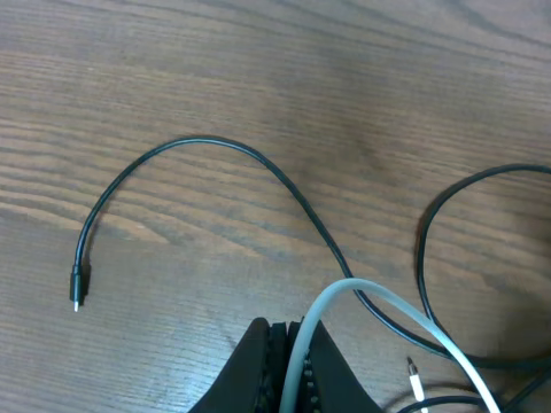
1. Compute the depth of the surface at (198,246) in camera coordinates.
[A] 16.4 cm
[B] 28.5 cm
[B] 28.5 cm
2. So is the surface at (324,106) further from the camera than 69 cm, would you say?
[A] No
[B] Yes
[A] No
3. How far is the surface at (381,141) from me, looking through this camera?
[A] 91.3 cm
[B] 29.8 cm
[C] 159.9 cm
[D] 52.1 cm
[B] 29.8 cm
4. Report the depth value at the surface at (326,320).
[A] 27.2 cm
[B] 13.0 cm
[A] 27.2 cm
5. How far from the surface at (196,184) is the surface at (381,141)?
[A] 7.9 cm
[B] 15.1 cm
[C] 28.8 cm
[B] 15.1 cm
